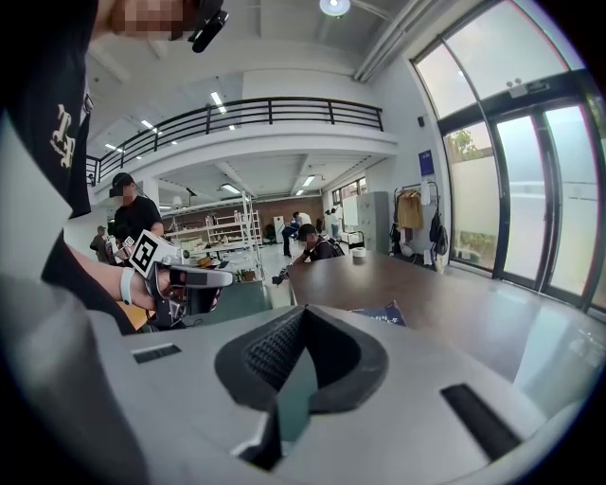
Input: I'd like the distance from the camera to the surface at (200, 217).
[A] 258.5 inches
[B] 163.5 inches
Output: [B]
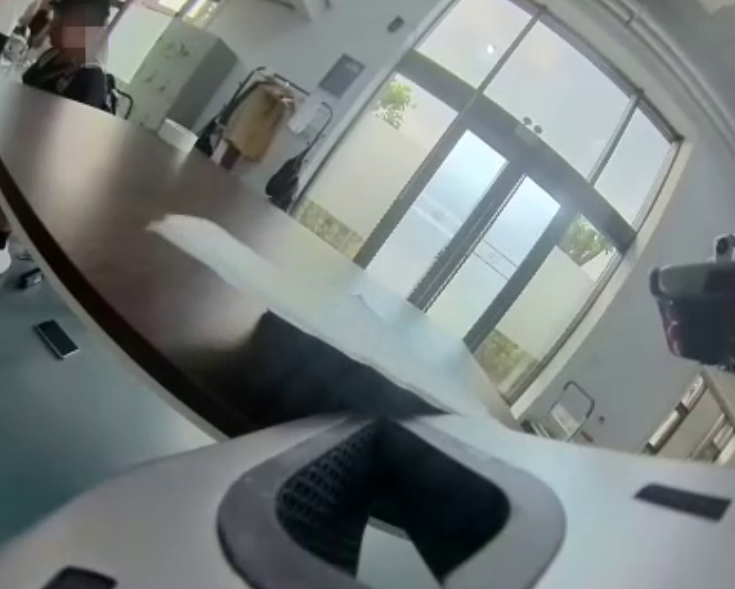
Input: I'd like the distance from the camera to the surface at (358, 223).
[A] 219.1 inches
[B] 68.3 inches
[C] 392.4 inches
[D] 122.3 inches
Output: [D]
